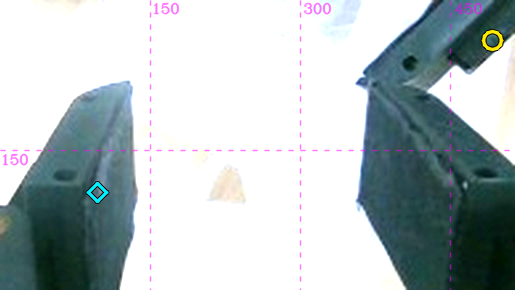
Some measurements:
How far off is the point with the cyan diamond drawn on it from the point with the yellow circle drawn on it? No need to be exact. 9cm
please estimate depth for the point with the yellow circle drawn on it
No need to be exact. 12cm
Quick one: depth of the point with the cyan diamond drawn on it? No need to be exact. 7cm
